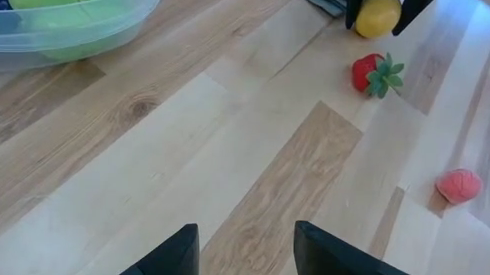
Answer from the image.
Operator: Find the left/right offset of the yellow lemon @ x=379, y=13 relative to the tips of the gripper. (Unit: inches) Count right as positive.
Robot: 5.6
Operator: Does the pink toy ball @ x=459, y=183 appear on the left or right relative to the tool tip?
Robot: right
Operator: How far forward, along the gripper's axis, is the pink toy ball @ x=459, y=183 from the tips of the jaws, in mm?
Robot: 142
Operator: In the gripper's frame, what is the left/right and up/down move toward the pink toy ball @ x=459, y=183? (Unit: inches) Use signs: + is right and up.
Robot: 7.2, -1.3
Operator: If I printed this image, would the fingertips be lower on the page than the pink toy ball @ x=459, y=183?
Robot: yes
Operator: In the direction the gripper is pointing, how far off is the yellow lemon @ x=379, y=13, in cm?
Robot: 24.1
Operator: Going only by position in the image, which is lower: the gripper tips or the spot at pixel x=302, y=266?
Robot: the spot at pixel x=302, y=266
